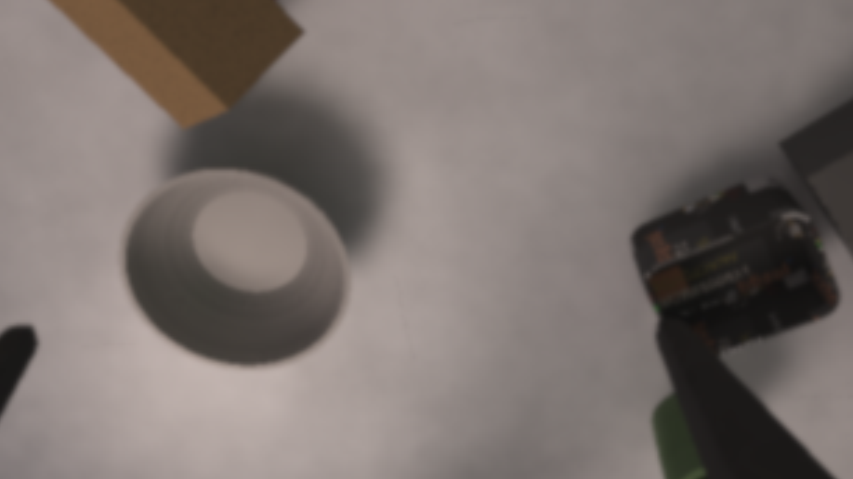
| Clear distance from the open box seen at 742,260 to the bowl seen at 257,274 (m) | 0.131 |
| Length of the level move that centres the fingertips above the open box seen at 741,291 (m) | 0.192 |
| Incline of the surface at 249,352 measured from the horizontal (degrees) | 65 |
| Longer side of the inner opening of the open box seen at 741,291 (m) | 0.072 |
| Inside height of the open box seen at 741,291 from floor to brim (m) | 0.036 |
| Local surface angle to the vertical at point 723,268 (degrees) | 90 |
